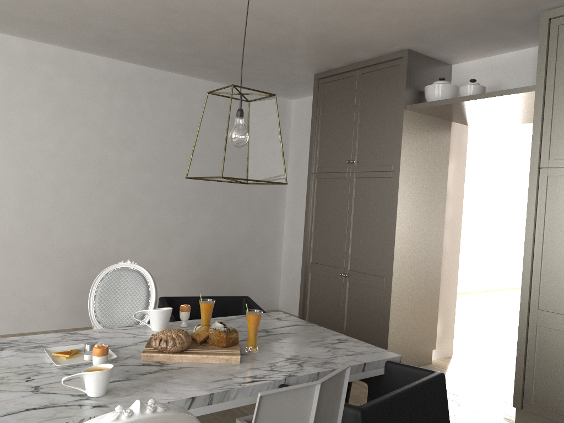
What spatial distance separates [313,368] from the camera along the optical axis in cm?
182

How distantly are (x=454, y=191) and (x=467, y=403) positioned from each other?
1.69 m

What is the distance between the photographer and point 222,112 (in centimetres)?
499

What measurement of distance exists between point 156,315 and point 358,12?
2.10m

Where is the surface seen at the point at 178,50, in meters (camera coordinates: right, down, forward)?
(-0.84, -1.30, 3.95)

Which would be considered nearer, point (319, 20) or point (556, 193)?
point (556, 193)

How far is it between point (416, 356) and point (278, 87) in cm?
287

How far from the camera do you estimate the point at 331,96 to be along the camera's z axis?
4219mm

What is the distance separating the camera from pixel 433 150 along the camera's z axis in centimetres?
376

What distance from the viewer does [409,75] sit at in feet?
11.7

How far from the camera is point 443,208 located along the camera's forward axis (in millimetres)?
3869

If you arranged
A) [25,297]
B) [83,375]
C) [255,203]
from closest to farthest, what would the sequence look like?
[83,375]
[25,297]
[255,203]

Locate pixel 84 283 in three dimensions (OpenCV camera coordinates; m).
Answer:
(-1.72, 0.63, 4.27)

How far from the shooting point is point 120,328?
7.19ft

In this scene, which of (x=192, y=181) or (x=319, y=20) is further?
(x=192, y=181)

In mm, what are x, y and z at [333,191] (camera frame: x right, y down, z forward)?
(437, -166, 4146)

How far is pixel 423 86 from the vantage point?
12.0ft

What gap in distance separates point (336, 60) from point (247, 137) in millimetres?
2227

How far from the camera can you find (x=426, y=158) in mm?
3714

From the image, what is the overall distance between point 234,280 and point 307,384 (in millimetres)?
4007

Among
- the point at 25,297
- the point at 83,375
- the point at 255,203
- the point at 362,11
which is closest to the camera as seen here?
the point at 83,375

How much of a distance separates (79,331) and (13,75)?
8.79 feet

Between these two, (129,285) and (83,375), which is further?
(129,285)
